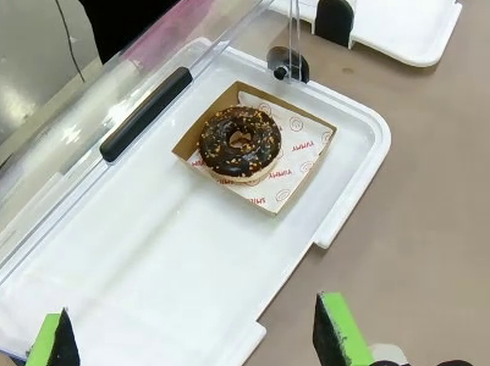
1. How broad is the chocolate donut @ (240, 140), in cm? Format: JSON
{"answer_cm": 8.9}
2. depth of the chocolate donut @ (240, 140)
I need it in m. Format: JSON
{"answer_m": 0.495}
